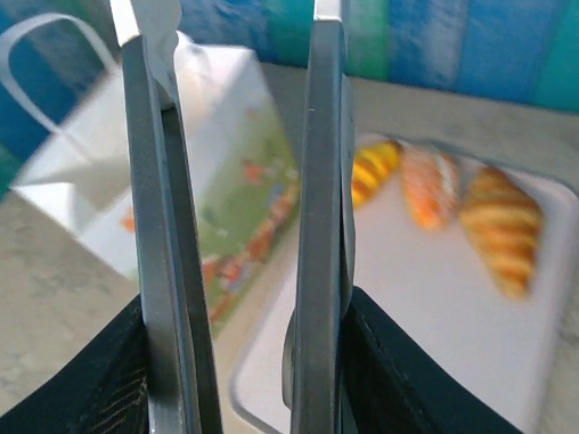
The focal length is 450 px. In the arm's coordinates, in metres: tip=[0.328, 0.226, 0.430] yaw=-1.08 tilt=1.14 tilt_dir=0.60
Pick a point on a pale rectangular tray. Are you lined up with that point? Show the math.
Pale rectangular tray: pixel (492, 342)
Going straight down, the gripper lands: below the image
Gap right in the image ≈ 0.139 m
Gap up in the image ≈ 0.087 m
Image right, in the arm's axes = (cos(yaw), sin(yaw)) = (cos(-1.08), sin(-1.08)) = (0.471, -0.882)
Image up, in the arm's axes = (-sin(yaw), cos(yaw)) = (0.882, 0.471)
Move = gap right * image right + gap up * image up = 0.139 * (0.471, -0.882) + 0.087 * (0.882, 0.471) = (0.142, -0.082) m
Target = tip + move = (0.328, 0.226) + (0.142, -0.082) = (0.470, 0.144) m
Length of the move = sqrt(0.142^2 + (-0.082)^2) = 0.164 m
Lined up (within 0.02 m)? 0.164 >= 0.02, so no
